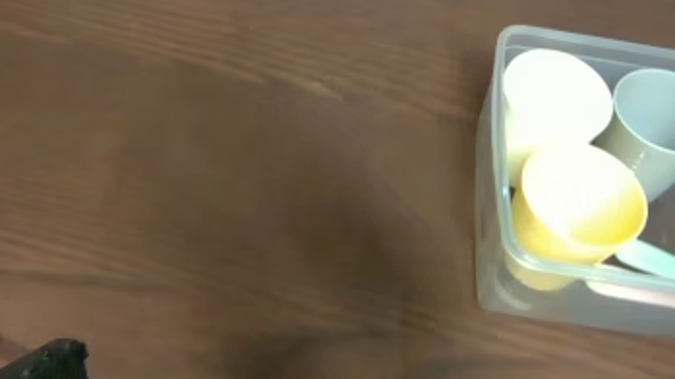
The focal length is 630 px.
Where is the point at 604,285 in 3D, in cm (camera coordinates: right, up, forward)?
(15.4, -5.5, 35.7)

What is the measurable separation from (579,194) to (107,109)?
0.346 m

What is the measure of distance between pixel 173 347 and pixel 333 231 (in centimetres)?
12.7

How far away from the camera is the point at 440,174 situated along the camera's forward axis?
47.5 centimetres

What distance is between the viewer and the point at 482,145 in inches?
17.42

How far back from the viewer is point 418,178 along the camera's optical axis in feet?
1.548

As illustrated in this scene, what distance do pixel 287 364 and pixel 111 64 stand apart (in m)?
0.276

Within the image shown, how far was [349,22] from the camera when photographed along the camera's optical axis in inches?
21.71

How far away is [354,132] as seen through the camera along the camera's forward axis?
48.8 cm

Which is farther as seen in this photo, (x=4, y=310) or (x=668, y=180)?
(x=668, y=180)

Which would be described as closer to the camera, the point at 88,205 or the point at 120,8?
the point at 88,205

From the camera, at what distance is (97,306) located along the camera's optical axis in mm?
402

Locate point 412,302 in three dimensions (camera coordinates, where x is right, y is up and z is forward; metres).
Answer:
(0.051, -0.074, 0.421)

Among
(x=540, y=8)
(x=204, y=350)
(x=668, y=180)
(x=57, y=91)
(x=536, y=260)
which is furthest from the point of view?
(x=540, y=8)

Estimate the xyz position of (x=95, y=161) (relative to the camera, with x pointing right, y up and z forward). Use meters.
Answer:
(-0.170, 0.021, 0.456)

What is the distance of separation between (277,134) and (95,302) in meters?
0.172

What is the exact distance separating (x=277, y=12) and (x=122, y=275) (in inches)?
10.39

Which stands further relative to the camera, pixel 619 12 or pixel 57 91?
pixel 619 12

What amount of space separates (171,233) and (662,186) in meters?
0.345

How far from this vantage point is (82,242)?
16.65 inches

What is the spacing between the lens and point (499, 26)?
1.854 feet

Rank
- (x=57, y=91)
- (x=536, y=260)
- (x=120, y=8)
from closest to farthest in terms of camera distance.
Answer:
(x=536, y=260) < (x=57, y=91) < (x=120, y=8)

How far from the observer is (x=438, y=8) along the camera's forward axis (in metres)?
0.571
